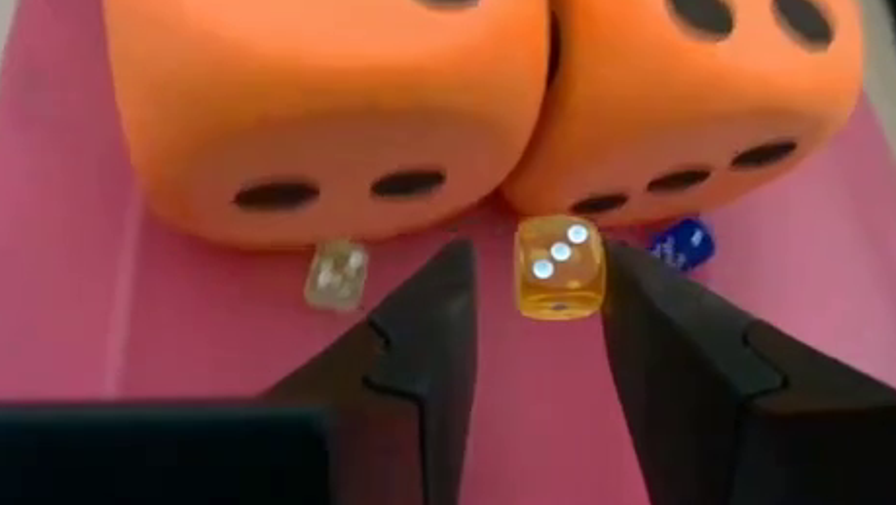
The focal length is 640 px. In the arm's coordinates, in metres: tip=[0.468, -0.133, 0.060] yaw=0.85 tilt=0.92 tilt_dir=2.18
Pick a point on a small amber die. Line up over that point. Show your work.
Small amber die: pixel (558, 270)
Going straight down, the gripper lands at: (546, 268)
Gap right in the image: about -0.002 m
Gap up in the image: about -0.003 m
Image right, in the arm's axes = (cos(yaw), sin(yaw)) = (cos(0.85), sin(0.85)) = (0.660, 0.751)
Image up, in the arm's axes = (-sin(yaw), cos(yaw)) = (-0.751, 0.660)
Move = gap right * image right + gap up * image up = -0.002 * (0.660, 0.751) + (-0.003) * (-0.751, 0.660) = (0.001, -0.003) m
Goal = tip + move = (0.468, -0.133) + (0.001, -0.003) = (0.469, -0.136) m
Distance to move = sqrt(0.001^2 + (-0.003)^2) = 0.003 m
Already lined up (within 0.02 m)? 0.003 < 0.02, so yes
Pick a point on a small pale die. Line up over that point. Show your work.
Small pale die: pixel (332, 275)
Going straight down, the gripper lands at: (546, 268)
Gap right in the image: about -0.032 m
Gap up in the image: about 0.014 m
Image right, in the arm's axes = (cos(yaw), sin(yaw)) = (cos(0.85), sin(0.85)) = (0.660, 0.751)
Image up, in the arm's axes = (-sin(yaw), cos(yaw)) = (-0.751, 0.660)
Move = gap right * image right + gap up * image up = -0.032 * (0.660, 0.751) + 0.014 * (-0.751, 0.660) = (-0.032, -0.015) m
Goal = tip + move = (0.468, -0.133) + (-0.032, -0.015) = (0.436, -0.148) m
Distance to move = sqrt((-0.032)^2 + (-0.015)^2) = 0.035 m
Already lined up (within 0.02 m)? 0.035 >= 0.02, so no
